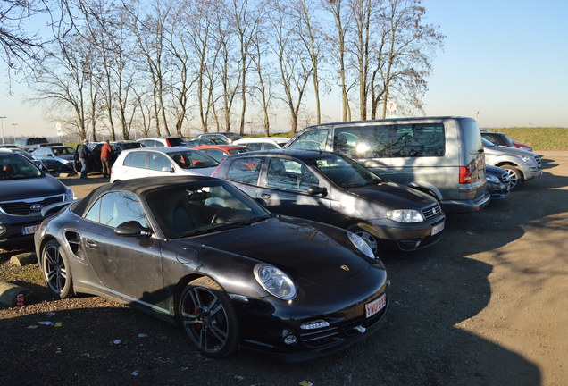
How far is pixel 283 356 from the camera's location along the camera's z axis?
3283mm

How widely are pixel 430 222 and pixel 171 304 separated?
12.5 ft

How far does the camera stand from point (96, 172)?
22.8 meters

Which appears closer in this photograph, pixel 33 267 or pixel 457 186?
pixel 33 267

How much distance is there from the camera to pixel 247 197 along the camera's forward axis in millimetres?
5051

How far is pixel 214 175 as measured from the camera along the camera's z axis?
778 cm

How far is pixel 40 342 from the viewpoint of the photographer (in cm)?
398

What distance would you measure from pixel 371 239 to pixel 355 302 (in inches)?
108

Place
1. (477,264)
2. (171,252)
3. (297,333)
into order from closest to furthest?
(297,333)
(171,252)
(477,264)

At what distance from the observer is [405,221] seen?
236 inches

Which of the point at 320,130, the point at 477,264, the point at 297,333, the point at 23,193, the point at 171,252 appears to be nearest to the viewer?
the point at 297,333

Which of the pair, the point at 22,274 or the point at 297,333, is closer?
the point at 297,333

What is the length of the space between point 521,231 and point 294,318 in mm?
6409

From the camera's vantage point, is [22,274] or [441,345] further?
[22,274]

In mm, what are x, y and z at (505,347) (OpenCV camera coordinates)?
(1863, 1298, 3756)

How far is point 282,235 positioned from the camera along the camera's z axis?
4.22 metres

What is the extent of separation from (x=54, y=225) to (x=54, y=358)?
199cm

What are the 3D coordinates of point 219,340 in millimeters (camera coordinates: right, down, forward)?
(-522, 1192, 3596)

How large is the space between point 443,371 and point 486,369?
33 cm

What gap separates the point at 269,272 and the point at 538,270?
166 inches

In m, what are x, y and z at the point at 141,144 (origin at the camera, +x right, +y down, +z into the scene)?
(-7.76, -2.65, 24.30)

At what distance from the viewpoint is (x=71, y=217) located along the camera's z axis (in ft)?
16.7

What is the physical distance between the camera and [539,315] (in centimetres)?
442
